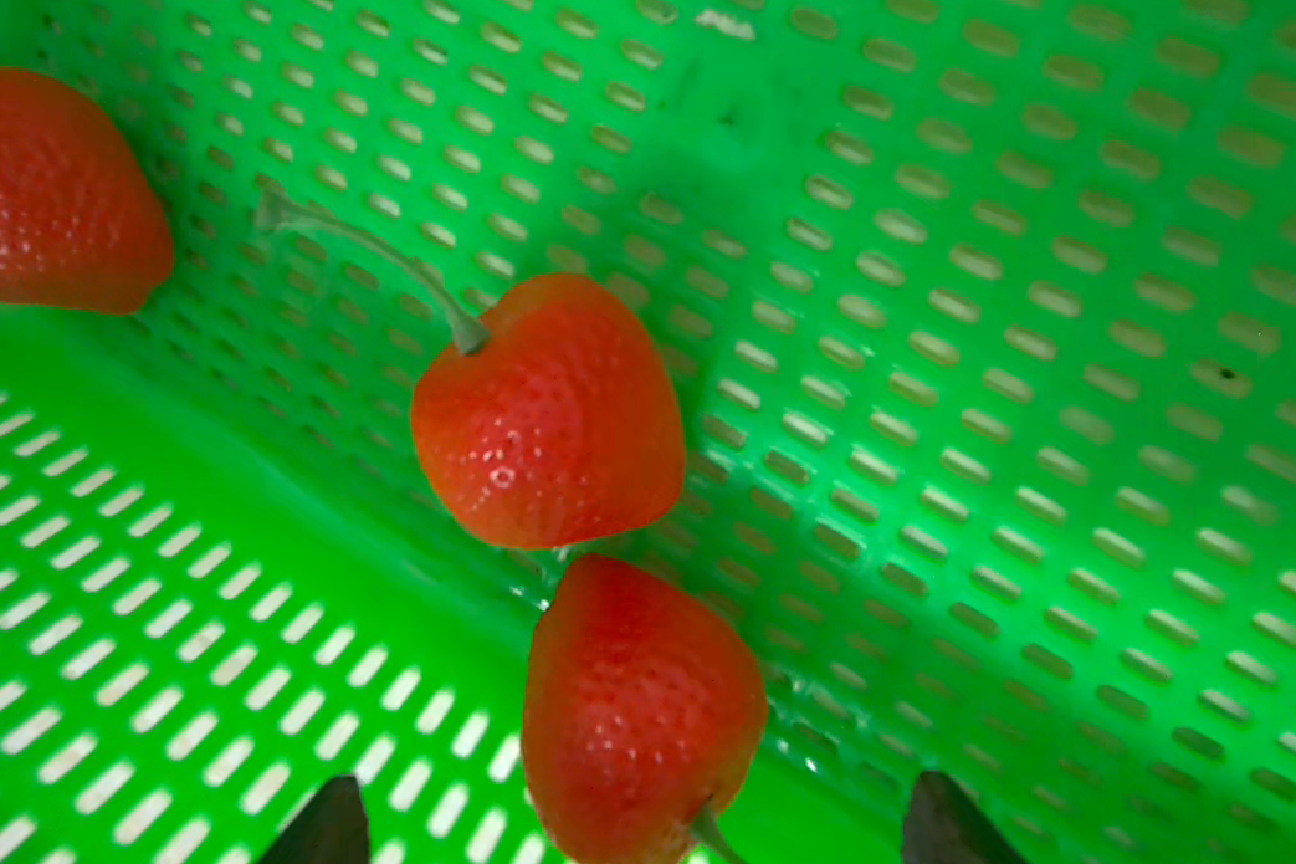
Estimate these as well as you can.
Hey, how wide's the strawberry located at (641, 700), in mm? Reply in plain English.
Width-wise, the strawberry located at (641, 700) comes in at 43 mm.
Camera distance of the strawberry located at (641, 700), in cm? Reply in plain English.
The camera sees the strawberry located at (641, 700) at a depth of 14.7 cm.
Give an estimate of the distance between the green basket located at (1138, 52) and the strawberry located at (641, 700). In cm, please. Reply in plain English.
Measured point to point, the green basket located at (1138, 52) and the strawberry located at (641, 700) are 12.4 cm apart.
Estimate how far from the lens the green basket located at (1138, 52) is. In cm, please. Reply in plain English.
Relative to the camera, the green basket located at (1138, 52) sits at a depth of 12.3 cm.
